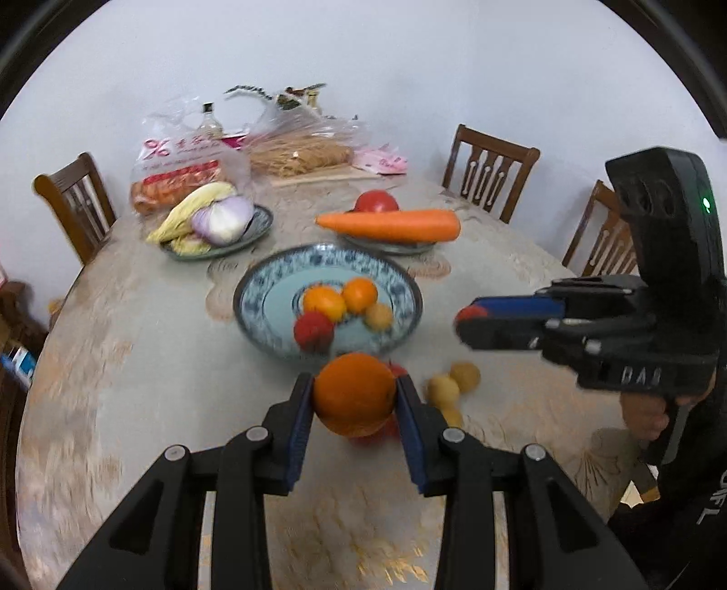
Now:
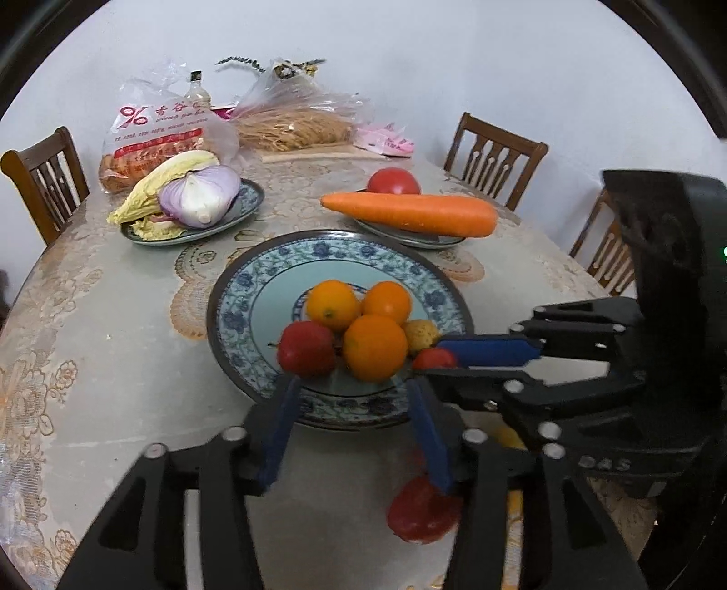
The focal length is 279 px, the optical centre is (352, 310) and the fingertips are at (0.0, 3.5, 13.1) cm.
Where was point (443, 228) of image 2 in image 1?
[413, 236]
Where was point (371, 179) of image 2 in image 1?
[358, 201]
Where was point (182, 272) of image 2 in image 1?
[212, 277]
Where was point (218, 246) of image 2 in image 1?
[239, 258]
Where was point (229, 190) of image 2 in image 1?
[245, 215]
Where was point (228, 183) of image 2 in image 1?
[244, 210]
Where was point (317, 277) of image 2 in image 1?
[312, 278]
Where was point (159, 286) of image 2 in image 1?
[195, 288]
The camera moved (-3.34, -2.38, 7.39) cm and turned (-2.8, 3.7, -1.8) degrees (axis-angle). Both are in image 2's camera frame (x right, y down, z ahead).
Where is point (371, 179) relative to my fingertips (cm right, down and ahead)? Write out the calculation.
Match in image 1: (358, 201)
Lens distortion: too large to triangulate
Depth by eye ≈ 29.4 cm
Right of the camera ≈ 2.3 cm
Down from the camera ≈ -15.0 cm
Offset = (right, down, depth) - fingertips = (2.3, -15.0, 29.4) - (0.0, 3.5, 13.1) = (2.3, -18.5, 16.3) cm
If I closed now, would that point be between the fingertips? no
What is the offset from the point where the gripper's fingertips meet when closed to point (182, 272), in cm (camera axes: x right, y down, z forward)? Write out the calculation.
Match in image 1: (212, 277)
Lens distortion: too large to triangulate
Depth by eye ≈ 20.6 cm
Right of the camera ≈ -14.5 cm
Down from the camera ≈ -3.3 cm
Offset = (right, down, depth) - fingertips = (-14.5, -3.3, 20.6) - (0.0, 3.5, 13.1) = (-14.5, -6.8, 7.5) cm
If I closed now, would that point be between the fingertips? no
